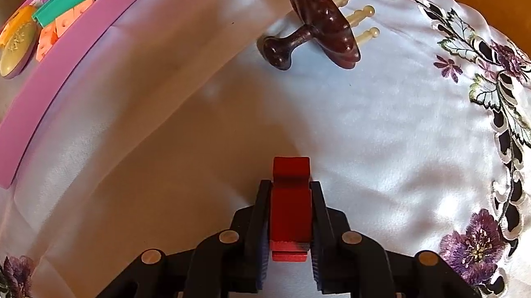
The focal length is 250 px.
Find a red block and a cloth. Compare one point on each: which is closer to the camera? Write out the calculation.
Red block: pixel (291, 214), depth ≈ 9.5 cm
Cloth: pixel (447, 145), depth ≈ 14.6 cm
Comparison: 9.5 < 14.6
Answer: red block
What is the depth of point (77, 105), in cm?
12.4
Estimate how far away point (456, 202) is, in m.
0.126
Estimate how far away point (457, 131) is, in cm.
15.3
